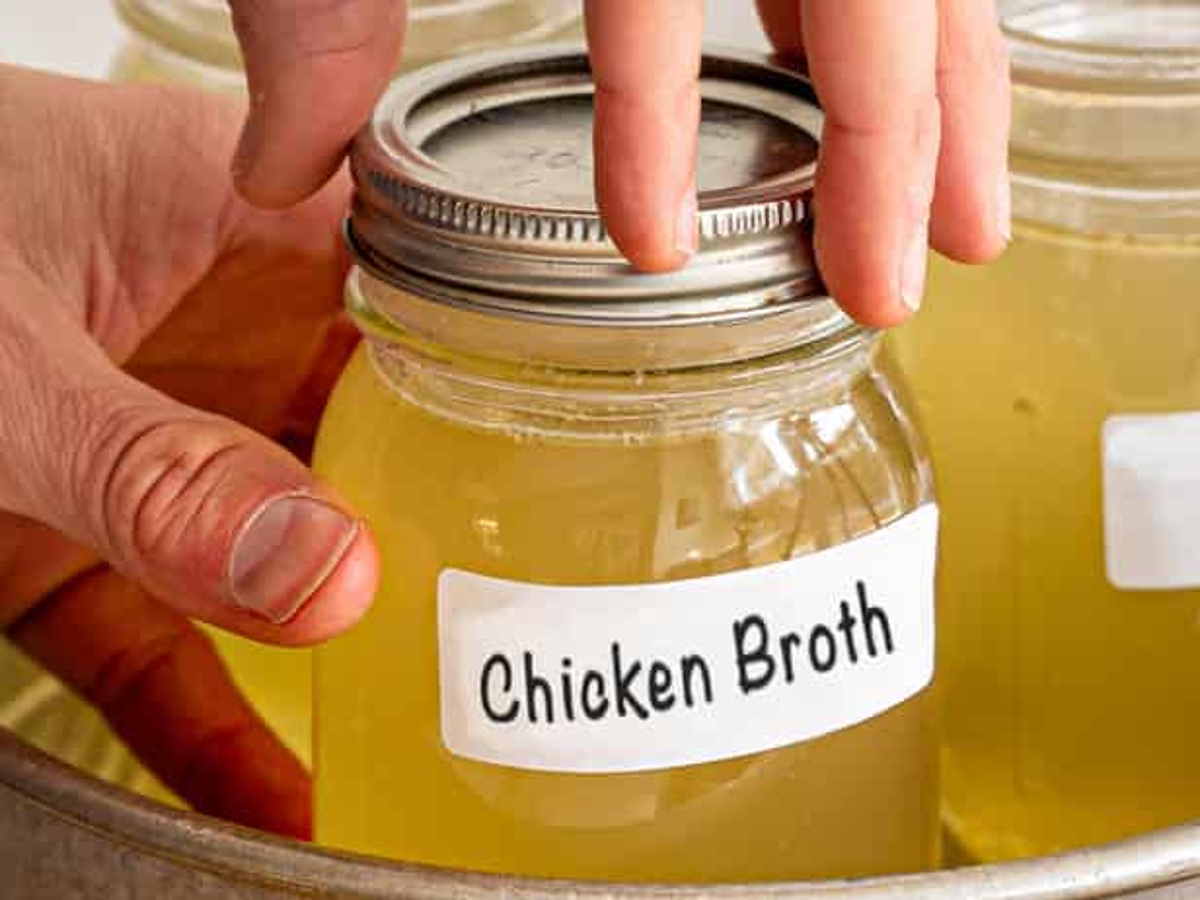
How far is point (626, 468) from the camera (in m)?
0.94
